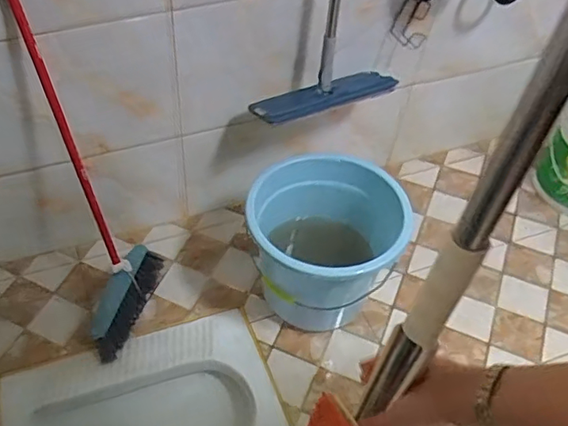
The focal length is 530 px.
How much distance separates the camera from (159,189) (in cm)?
127.8

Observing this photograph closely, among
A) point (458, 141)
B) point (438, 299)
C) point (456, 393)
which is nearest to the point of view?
point (438, 299)

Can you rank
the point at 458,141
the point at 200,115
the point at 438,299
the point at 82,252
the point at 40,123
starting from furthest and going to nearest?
the point at 458,141, the point at 82,252, the point at 200,115, the point at 40,123, the point at 438,299

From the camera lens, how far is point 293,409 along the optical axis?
1077 mm

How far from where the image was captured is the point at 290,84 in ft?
3.95

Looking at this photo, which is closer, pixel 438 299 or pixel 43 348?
pixel 438 299

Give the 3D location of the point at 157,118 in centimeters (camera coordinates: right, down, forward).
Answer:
(-27.4, -20.3, 113.0)

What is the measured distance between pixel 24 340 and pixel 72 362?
0.13 meters

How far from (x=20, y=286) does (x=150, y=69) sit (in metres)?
0.61

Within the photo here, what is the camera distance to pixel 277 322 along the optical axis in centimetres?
121.4

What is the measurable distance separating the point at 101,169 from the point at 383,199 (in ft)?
2.03

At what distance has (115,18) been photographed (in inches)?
36.96

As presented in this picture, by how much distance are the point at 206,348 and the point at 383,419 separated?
69.7 centimetres

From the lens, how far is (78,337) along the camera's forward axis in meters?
1.14

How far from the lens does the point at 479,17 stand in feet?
4.23

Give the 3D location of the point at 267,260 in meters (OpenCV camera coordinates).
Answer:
(-0.037, 0.097, 1.077)

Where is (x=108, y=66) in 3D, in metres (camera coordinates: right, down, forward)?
(-0.337, -0.280, 1.000)

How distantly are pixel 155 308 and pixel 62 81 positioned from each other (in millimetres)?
539

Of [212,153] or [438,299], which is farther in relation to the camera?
[212,153]

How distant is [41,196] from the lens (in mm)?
1160

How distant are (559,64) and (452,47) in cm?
107.6

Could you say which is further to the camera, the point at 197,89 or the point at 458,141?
the point at 458,141

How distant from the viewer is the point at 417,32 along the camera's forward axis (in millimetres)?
1217
